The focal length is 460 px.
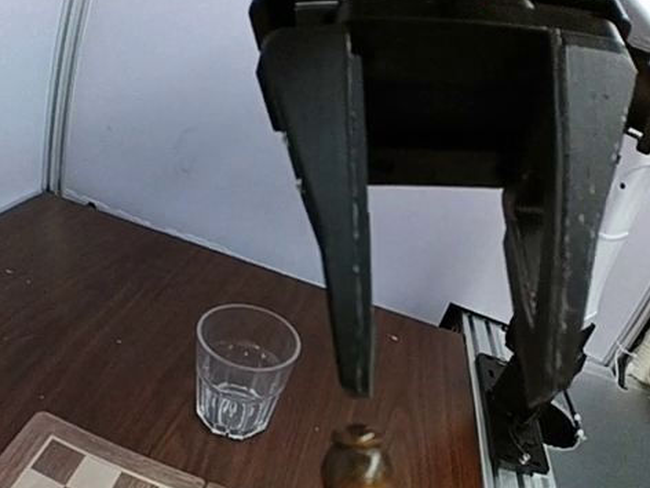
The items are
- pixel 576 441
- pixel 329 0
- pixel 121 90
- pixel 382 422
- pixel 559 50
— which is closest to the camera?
pixel 559 50

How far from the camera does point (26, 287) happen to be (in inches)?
17.99

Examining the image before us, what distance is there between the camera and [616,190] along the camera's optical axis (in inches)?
13.30

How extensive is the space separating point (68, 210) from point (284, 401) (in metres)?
0.466

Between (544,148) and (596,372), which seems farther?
(596,372)

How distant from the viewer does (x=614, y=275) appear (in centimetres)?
62.5

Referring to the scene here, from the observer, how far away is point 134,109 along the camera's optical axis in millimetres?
672

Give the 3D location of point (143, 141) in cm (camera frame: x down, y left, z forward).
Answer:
(-16.5, 28.6, 68.8)

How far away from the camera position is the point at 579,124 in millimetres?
86

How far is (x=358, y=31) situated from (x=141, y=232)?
610 millimetres

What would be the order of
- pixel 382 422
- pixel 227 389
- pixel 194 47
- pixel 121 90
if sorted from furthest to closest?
pixel 121 90, pixel 194 47, pixel 382 422, pixel 227 389

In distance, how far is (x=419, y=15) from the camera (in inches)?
3.76

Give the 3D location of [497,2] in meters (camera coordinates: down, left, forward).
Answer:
(-0.060, -0.041, 0.097)

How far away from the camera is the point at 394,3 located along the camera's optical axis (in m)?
0.099

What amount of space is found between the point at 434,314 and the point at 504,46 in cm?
64.5

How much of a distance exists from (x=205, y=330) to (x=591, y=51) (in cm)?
33.4

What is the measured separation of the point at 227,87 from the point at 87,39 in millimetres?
271

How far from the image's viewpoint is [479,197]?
63.5 centimetres

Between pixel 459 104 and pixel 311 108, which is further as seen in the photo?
pixel 459 104

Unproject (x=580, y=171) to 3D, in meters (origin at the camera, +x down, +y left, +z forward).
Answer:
(-0.016, -0.052, 0.085)

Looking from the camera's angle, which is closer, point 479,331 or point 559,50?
point 559,50

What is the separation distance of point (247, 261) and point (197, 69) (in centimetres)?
30.3

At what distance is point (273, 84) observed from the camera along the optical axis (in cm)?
9.5
